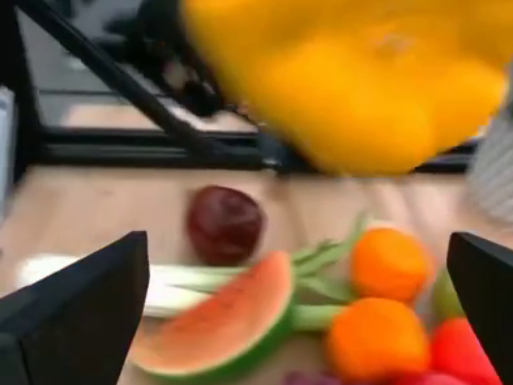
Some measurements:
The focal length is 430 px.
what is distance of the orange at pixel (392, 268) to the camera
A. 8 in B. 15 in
B
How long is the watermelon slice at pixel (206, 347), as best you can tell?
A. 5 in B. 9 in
A
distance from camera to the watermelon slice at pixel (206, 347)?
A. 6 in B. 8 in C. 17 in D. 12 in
D
